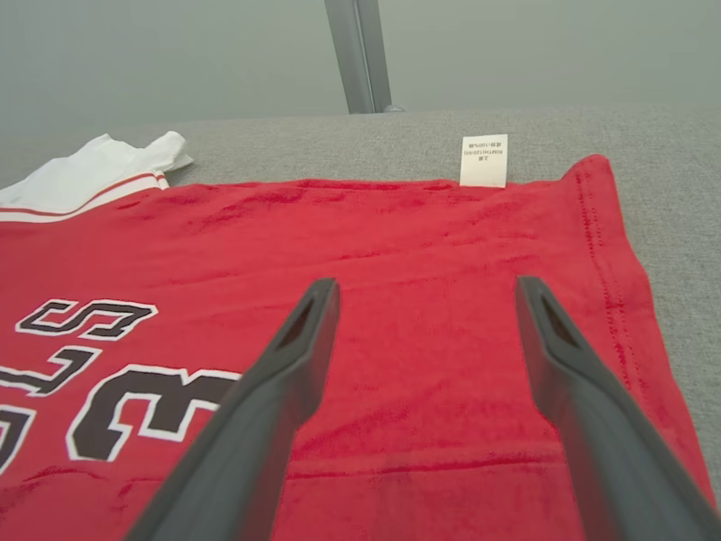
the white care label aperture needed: 26 mm
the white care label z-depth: 256 mm
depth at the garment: 205 mm
